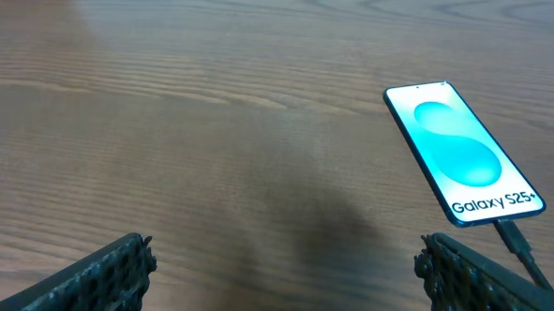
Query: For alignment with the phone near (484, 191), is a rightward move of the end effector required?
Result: Yes
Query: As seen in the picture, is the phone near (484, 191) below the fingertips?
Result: No
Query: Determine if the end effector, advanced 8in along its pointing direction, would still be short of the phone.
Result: No
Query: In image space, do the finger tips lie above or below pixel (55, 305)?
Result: Above
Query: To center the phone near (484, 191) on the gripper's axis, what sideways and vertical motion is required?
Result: 6.3in right and 2.6in down
